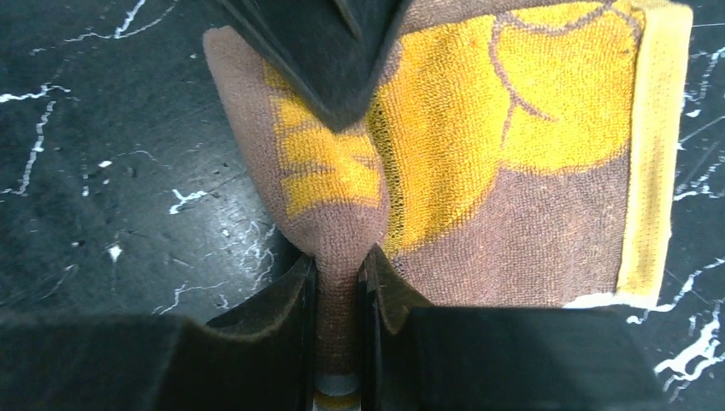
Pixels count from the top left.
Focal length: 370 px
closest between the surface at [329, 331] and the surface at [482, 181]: surface at [329, 331]
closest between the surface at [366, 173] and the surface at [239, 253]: surface at [366, 173]
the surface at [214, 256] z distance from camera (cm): 15.1
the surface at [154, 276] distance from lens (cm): 14.9
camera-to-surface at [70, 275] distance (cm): 14.5
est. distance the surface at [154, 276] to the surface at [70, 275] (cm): 3.1
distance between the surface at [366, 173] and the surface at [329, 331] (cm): 5.4
